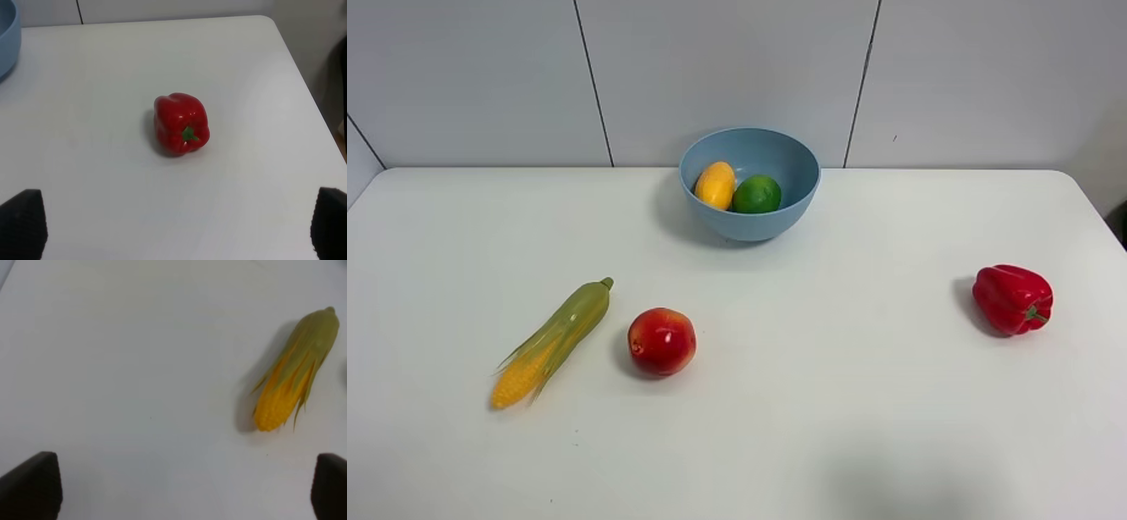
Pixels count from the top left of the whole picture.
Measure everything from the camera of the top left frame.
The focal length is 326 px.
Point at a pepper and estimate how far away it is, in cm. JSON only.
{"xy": [180, 124], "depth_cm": 42.0}
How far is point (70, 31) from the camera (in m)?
0.65
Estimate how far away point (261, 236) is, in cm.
38.6
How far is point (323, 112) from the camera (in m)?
1.03
